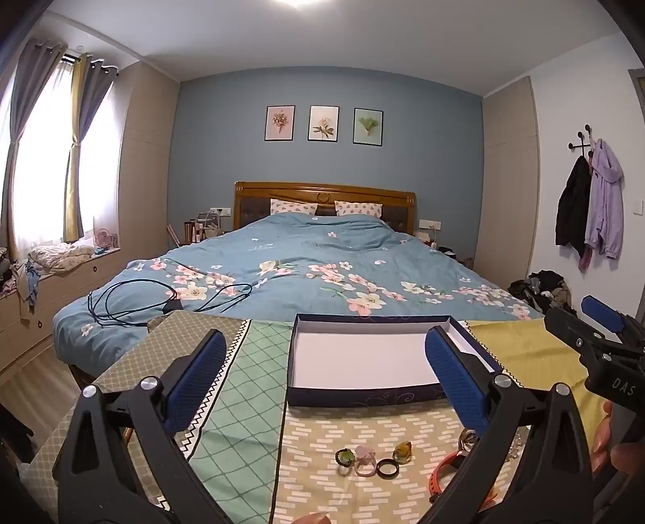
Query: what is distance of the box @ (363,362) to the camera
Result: 1 foot
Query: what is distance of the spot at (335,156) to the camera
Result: 8 feet
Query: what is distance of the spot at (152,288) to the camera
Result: 2 feet
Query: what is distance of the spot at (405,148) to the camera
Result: 8 feet
